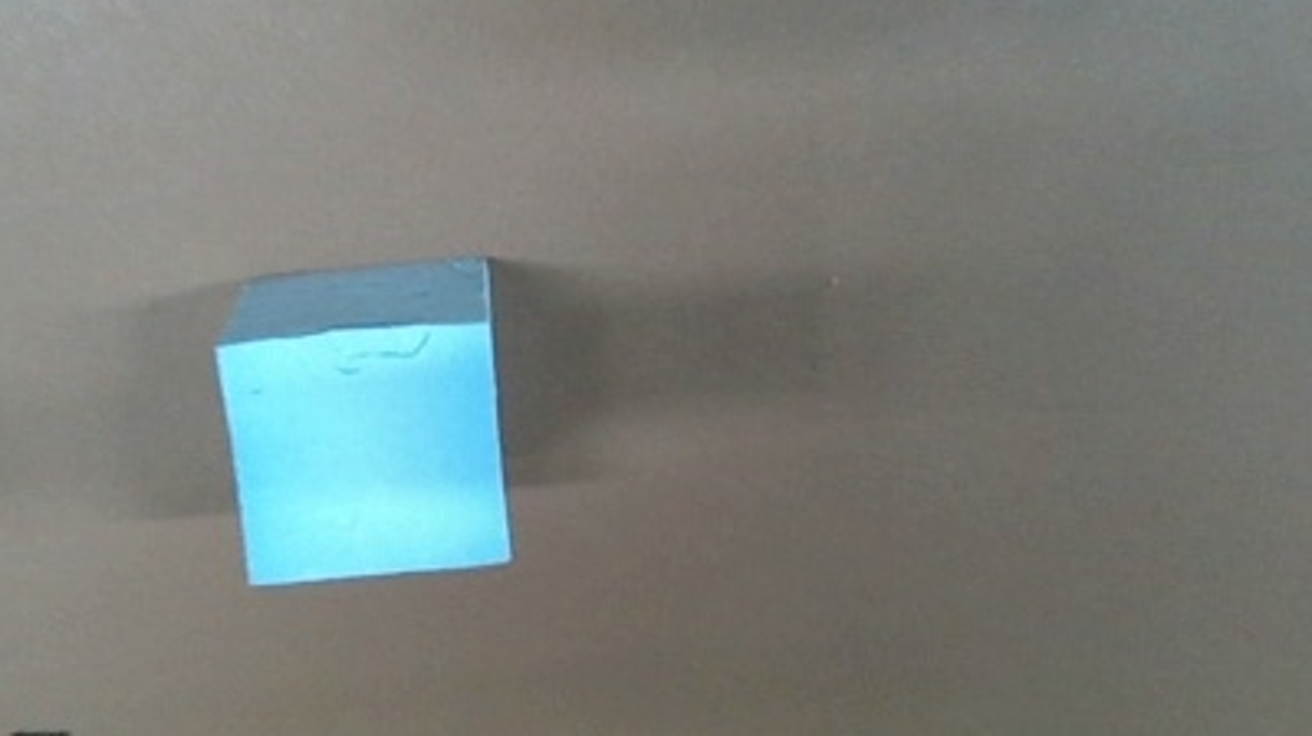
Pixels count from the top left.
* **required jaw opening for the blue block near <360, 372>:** 5.9 centimeters
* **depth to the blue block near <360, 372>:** 28.0 centimeters
